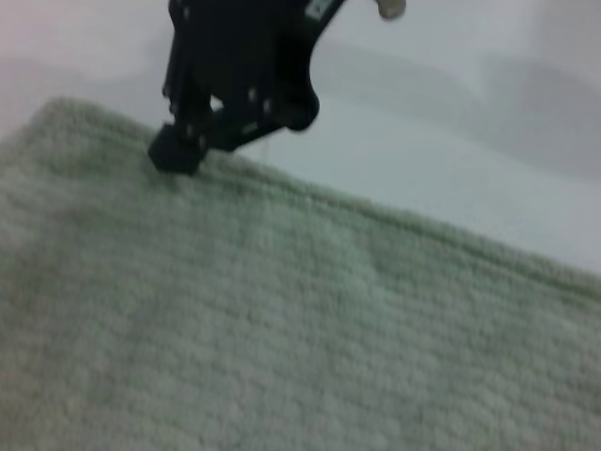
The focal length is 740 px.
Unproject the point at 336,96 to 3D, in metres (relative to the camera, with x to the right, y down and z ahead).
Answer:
(0.020, -0.074, 0.419)

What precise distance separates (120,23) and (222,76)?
0.176m

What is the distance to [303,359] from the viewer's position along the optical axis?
284mm

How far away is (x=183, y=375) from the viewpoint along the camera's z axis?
269 millimetres

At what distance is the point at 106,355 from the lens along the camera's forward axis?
268 millimetres

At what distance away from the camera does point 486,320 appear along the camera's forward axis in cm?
31.4

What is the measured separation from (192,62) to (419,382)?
152mm

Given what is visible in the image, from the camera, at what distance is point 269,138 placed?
379 mm

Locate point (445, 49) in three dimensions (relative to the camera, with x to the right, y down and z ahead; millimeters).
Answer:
(94, -115, 481)

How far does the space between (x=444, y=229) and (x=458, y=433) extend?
0.337 ft

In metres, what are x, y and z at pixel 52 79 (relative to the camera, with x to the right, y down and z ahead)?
(-0.128, -0.076, 0.378)

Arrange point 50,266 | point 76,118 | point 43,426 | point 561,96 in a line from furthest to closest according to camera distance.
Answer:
1. point 561,96
2. point 76,118
3. point 50,266
4. point 43,426

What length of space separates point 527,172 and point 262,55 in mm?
193

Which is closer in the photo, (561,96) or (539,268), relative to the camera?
(539,268)

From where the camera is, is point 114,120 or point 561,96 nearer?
point 114,120

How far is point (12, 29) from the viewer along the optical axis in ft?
1.319

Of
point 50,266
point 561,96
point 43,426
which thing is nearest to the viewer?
point 43,426

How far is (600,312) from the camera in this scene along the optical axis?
12.87 inches

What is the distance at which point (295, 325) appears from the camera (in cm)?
29.4

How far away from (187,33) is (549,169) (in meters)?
0.222

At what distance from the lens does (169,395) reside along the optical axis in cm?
26.2

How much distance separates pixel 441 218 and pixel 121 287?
0.517 ft

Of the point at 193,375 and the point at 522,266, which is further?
the point at 522,266
